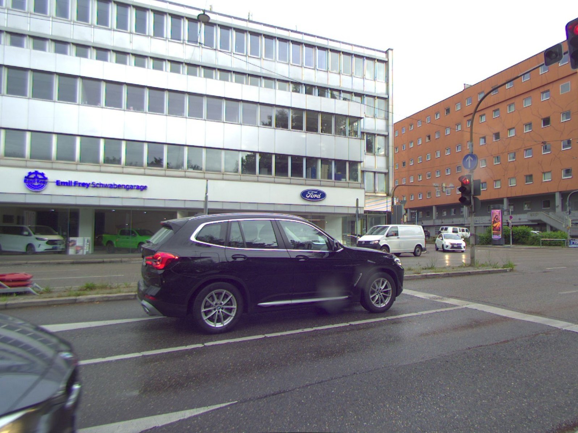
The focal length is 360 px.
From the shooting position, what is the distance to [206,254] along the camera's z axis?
15.8 ft

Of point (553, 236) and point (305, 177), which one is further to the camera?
point (553, 236)

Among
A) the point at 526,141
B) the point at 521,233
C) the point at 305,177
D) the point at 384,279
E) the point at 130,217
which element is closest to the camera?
the point at 384,279

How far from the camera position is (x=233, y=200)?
25.2 meters

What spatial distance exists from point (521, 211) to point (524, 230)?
1394cm

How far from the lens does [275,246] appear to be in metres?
5.44

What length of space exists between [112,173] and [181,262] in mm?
20619

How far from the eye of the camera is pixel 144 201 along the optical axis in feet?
76.4

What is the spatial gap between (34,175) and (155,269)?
69.7 feet

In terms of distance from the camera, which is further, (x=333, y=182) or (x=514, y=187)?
(x=514, y=187)

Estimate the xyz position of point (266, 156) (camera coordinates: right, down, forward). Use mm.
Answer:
(-1767, -4516, 28139)

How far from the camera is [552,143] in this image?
166 ft

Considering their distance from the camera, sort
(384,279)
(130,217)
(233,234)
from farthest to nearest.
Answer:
1. (130,217)
2. (384,279)
3. (233,234)

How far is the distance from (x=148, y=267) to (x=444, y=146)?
75.9 metres

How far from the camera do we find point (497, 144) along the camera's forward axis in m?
59.2

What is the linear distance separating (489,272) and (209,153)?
2322 cm

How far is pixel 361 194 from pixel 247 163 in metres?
11.0

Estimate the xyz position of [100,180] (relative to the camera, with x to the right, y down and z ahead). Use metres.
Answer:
(-11.57, -2.12, 22.44)

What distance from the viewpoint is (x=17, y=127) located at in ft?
70.1

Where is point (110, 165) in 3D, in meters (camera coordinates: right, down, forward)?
(-11.12, -3.04, 22.66)

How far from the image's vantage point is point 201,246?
5041 millimetres

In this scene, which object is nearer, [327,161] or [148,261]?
[148,261]

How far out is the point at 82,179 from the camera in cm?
2215
